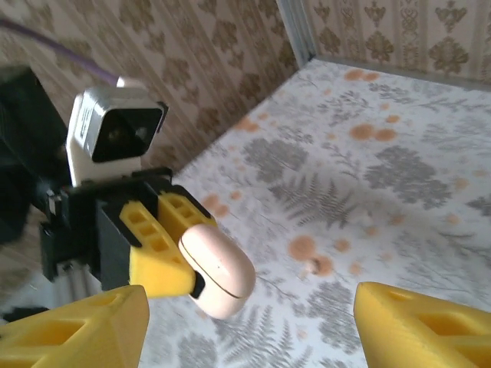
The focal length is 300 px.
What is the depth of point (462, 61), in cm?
51.1
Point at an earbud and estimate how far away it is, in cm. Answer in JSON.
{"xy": [314, 265], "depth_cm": 40.9}
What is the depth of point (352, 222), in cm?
42.5
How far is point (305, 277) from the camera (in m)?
0.404
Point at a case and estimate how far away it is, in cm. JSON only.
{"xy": [219, 268], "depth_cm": 16.0}
